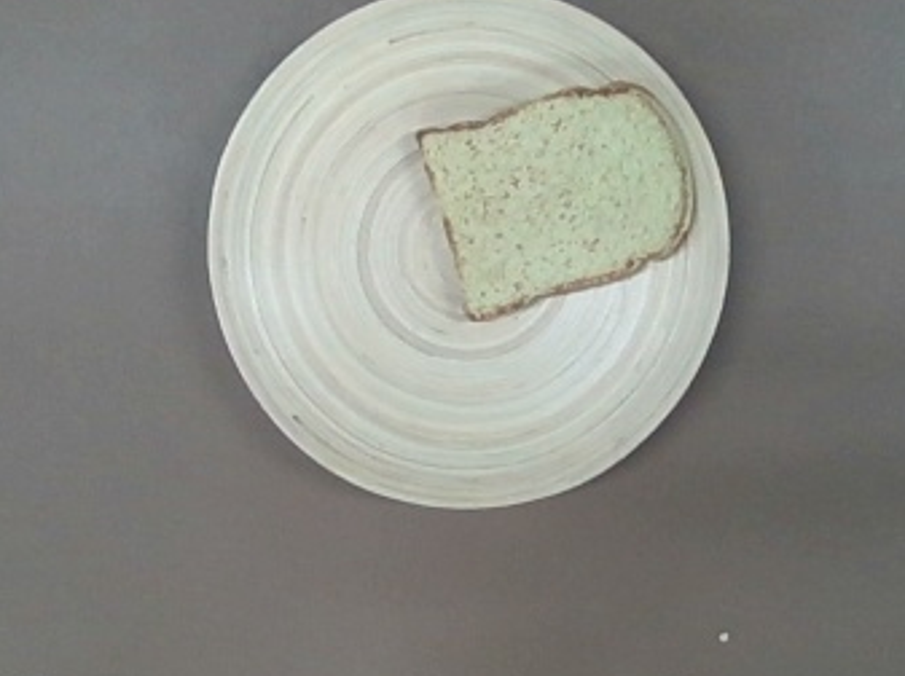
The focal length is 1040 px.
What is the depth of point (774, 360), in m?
0.642
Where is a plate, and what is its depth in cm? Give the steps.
Location: (431, 406)
Edges: (210, 248), (729, 248)
Span in pixels = 729 - 210 = 519 px
Physical span ≈ 29.9 cm
Depth = focal length * physical span / span in pixels = 1040 * 29.9 / 519 = 59.9 cm
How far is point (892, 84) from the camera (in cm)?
61.3
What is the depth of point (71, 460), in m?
0.673
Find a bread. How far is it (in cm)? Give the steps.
Location: (562, 191)
Edges: (447, 228), (687, 158)
Span in pixels = sqrt((687 - 447)^2 + (228 - 158)^2) = 250 px
Physical span ≈ 14.1 cm
Depth = focal length * physical span / span in pixels = 1040 * 14.1 / 250 = 58.7 cm
